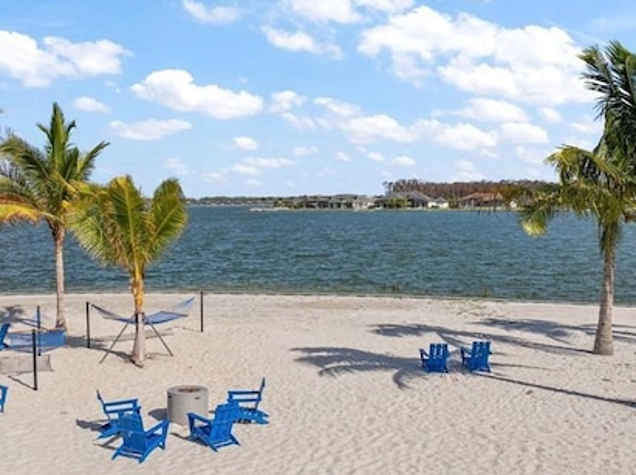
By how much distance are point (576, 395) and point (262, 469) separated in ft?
23.6

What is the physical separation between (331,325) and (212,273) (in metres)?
22.6

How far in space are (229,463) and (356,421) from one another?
2.76 m

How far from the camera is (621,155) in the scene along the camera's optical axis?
12082mm

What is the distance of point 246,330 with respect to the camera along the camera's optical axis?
20.5 meters

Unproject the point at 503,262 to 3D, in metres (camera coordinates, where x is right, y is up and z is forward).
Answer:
(13.86, -1.88, 49.19)

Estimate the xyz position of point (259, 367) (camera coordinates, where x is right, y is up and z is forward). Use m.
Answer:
(-1.42, -3.14, 15.57)

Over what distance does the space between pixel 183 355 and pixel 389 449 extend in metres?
8.20

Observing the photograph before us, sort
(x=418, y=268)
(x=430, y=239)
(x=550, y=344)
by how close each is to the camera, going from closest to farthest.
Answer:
(x=550, y=344) < (x=418, y=268) < (x=430, y=239)

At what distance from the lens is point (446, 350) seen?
48.9 feet

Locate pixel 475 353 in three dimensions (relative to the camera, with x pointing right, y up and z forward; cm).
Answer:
(362, -268, 1507)

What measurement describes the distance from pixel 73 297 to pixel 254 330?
493 inches

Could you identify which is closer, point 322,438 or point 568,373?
point 322,438

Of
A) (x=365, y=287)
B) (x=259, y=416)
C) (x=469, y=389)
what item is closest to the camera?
(x=259, y=416)

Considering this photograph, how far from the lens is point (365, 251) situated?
198ft

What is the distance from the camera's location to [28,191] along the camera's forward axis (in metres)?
18.4

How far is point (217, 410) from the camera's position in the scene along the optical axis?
1031cm

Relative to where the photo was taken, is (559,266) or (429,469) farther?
(559,266)

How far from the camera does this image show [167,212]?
49.6ft

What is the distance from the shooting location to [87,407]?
12.2 meters

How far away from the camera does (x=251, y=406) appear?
12.2 metres

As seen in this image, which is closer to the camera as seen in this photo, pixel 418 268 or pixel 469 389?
pixel 469 389

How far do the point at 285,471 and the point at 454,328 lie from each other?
42.2ft
